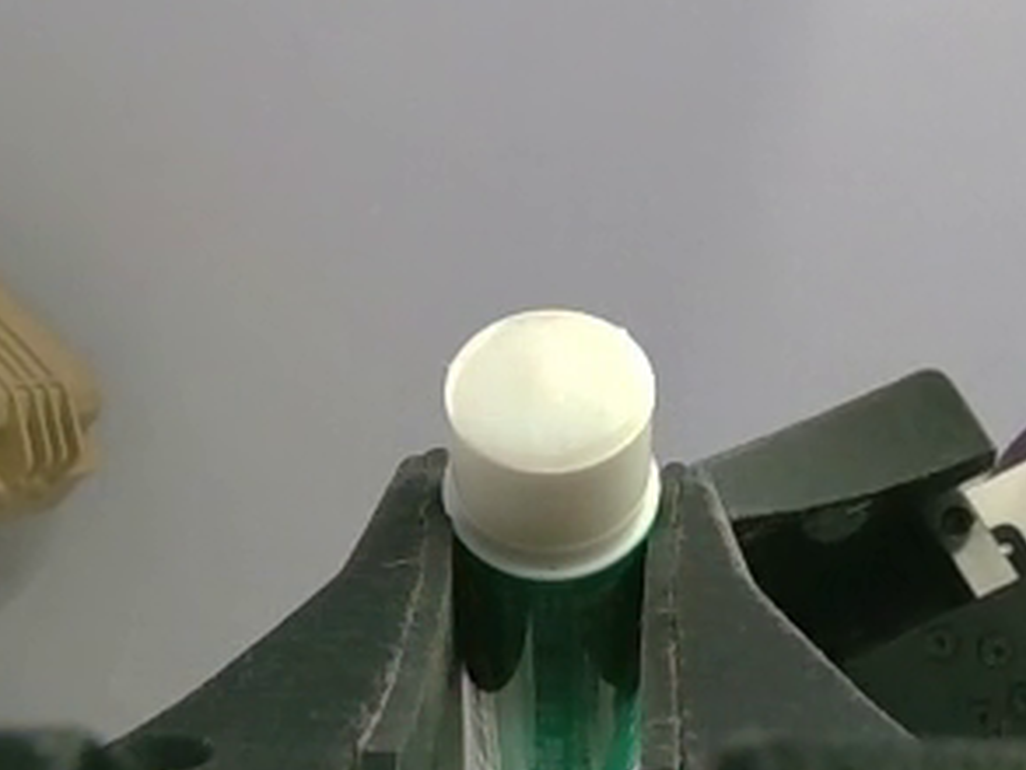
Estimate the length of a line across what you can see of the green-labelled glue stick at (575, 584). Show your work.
Real size ≈ 1.4 cm
Edge pixels: (456, 584), (642, 584)
Size in the image = 642 - 456 = 186 px
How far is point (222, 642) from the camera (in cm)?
79.8
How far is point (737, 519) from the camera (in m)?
0.23
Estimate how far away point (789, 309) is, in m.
0.77
